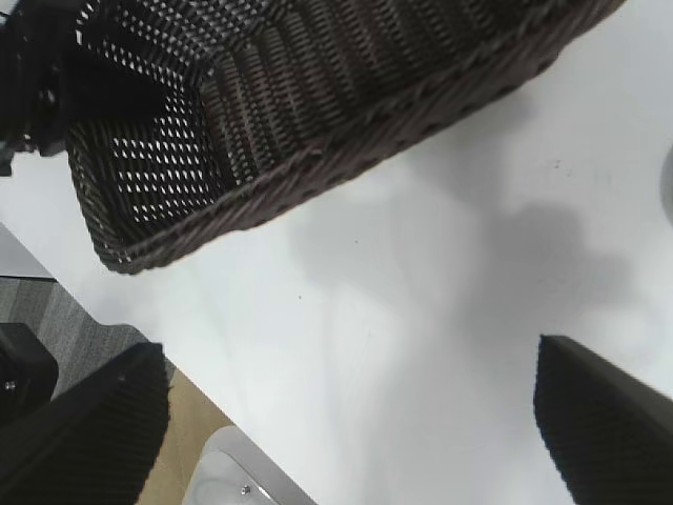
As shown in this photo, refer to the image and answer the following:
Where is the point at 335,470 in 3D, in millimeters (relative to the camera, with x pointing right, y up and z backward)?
(-2, -136, -320)

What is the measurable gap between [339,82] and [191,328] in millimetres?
201

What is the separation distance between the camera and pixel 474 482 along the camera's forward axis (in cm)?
28.3

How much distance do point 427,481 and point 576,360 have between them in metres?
0.22

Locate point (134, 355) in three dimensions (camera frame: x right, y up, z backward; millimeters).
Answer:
(-42, -23, -111)

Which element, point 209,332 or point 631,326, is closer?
point 631,326

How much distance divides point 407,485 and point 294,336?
0.361 ft

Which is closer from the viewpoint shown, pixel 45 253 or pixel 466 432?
pixel 466 432

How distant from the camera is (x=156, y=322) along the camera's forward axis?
0.41 meters

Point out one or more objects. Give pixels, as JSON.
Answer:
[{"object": "basket", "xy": [347, 117]}]

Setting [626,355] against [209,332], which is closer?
[626,355]

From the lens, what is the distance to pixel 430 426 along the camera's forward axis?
298 millimetres

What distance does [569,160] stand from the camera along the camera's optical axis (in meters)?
0.28

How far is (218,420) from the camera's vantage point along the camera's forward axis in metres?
0.38

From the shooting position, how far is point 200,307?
15.31 inches

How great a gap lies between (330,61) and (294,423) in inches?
9.22

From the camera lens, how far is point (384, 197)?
0.33 metres

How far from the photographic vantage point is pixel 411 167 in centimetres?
32.7
